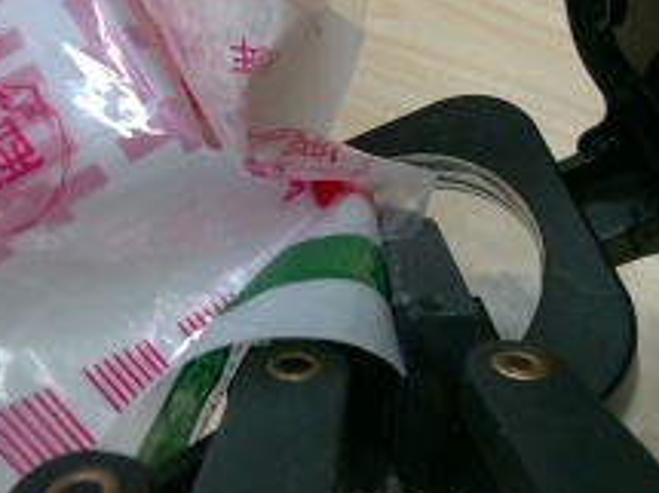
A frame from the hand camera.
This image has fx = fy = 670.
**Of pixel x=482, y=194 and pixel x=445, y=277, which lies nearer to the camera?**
Pixel x=445, y=277

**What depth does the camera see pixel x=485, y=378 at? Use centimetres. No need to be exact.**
7 cm

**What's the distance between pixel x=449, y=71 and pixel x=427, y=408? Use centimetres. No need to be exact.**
20 cm

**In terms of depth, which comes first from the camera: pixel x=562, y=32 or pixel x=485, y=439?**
Pixel x=485, y=439

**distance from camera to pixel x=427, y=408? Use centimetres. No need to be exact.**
8 cm

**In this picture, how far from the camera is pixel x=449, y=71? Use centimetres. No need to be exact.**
26 cm

